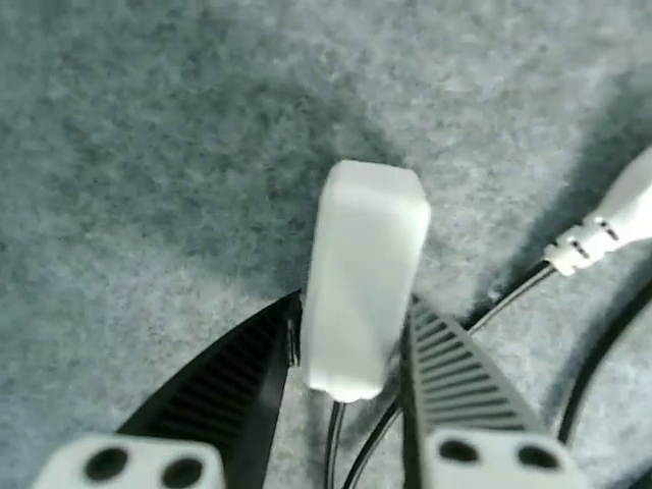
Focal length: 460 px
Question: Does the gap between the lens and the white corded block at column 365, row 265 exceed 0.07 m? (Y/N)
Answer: Y

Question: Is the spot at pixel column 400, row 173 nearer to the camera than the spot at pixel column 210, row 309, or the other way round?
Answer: the spot at pixel column 400, row 173

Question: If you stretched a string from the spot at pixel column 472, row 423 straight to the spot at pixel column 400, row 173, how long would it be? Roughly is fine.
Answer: about 0.06 m

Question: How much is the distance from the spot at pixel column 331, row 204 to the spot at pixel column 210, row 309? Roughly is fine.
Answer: about 0.06 m

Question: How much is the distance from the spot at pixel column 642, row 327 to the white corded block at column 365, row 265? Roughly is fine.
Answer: about 0.09 m

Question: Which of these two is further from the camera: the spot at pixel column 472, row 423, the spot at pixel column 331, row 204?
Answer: the spot at pixel column 331, row 204

